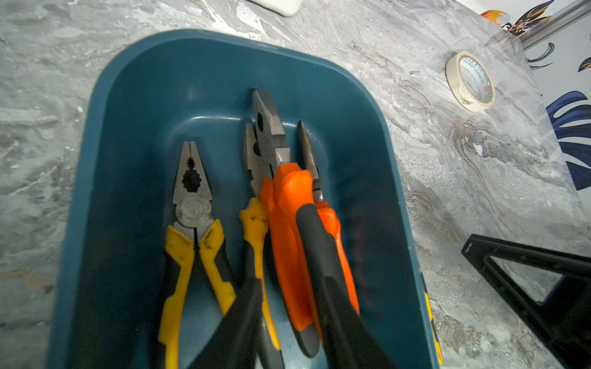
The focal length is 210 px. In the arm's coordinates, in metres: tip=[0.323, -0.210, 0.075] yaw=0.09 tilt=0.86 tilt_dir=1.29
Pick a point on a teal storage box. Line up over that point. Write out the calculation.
Teal storage box: at (173, 91)
Where the gripper would land: (275, 282)
Error right in the image ≈ -0.067 m
Error up in the image ≈ 0.103 m
Image right, in the arm's axes = (cos(yaw), sin(yaw)) = (cos(0.09), sin(0.09)) = (0.996, 0.090)
Image up, in the arm's axes = (-sin(yaw), cos(yaw)) = (-0.090, 0.996)
Move = error right · image right + error up · image up = -0.067 · (0.996, 0.090) + 0.103 · (-0.090, 0.996) = (-0.076, 0.097) m
Goal = tip + move = (0.323, -0.210) + (-0.076, 0.097) = (0.247, -0.113) m
Length of the move = √((-0.076)² + 0.097²) = 0.123 m
Lined up before the move (within 0.02 m)? 0.123 ≥ 0.02, so no
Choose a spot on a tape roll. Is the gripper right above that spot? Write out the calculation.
Tape roll: at (468, 78)
Where the gripper would land: (275, 282)
Error right in the image ≈ 0.335 m
Error up in the image ≈ 0.261 m
Image right, in the arm's axes = (cos(yaw), sin(yaw)) = (cos(0.09), sin(0.09)) = (0.996, 0.090)
Image up, in the arm's axes = (-sin(yaw), cos(yaw)) = (-0.090, 0.996)
Move = error right · image right + error up · image up = 0.335 · (0.996, 0.090) + 0.261 · (-0.090, 0.996) = (0.310, 0.290) m
Goal = tip + move = (0.323, -0.210) + (0.310, 0.290) = (0.633, 0.080) m
Length of the move = √(0.310² + 0.290²) = 0.424 m
Lined up (within 0.02 m)? 0.424 ≥ 0.02, so no
